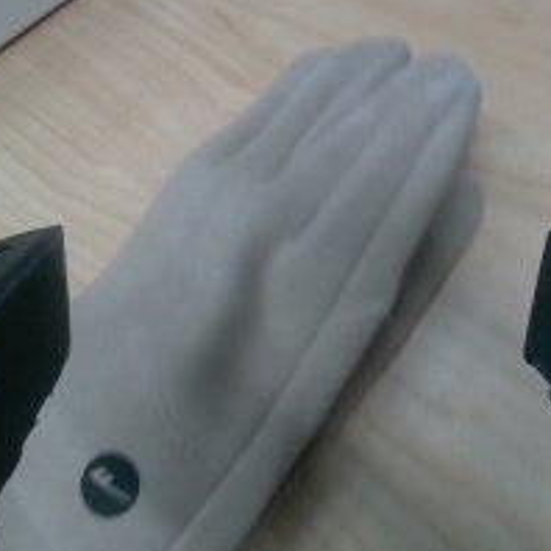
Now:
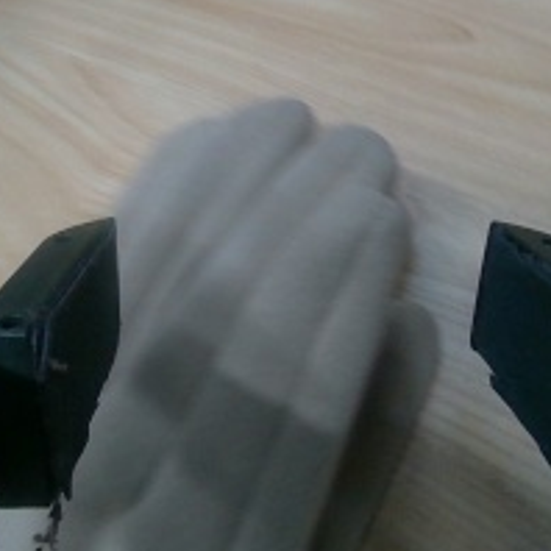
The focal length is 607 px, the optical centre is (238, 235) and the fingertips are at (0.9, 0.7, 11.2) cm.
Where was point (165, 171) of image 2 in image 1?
[289, 86]
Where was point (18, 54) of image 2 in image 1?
out of view
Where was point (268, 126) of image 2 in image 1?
[375, 54]
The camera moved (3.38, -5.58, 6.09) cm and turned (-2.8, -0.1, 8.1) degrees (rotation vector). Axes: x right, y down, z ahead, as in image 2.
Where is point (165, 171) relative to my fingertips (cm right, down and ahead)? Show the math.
Match in image 1: (289, 86)
Lens distortion: small
With the camera's turn undone = (289, 86) rotated by (2.8, 0.1, -8.1) degrees = (267, 48)
Disparity in y = 48 - 171 = -123 px
Pixels from centre = 48 - 235 = -187 px
Depth = (focal length × move down - pixels from centre × move ahead) / disparity = (607 × (-5.58) - (-187) × 6.09) / (-123) = (-3387.06 - (-1138.83)) / (-123) = -2248.23 / (-123) = 18.3 cm
Right of the camera = (x - centre x) × depth / focal length = (165 - 238) × 18.3 / 607 = -2.2 cm
Down from the camera = (y - centre y) × depth / focal length = (171 - 235) × 18.3 / 607 = -1.9 cm
From the fingertips = (right, down, depth) - fingertips = (-2.2, -1.9, 18.3) - (0.9, 0.7, 11.2) = (-3.1, -2.6, 7.1) cm
Between the fingers? no
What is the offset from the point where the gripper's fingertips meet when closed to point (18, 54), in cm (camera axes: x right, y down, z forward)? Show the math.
Match in image 1: out of view, so can't triangulate
Depth ≈ 23.4 cm
Right of the camera = (x - centre x) × depth / focal length = (18 - 238) × 23.4 / 607 = -8.5 cm
Down from the camera = (y - centre y) × depth / focal length = (54 - 235) × 23.4 / 607 = -7.0 cm
From the fingertips = (right, down, depth) - fingertips = (-8.5, -7.0, 23.4) - (0.9, 0.7, 11.2) = (-9.4, -7.7, 12.2) cm
Between the fingers? no
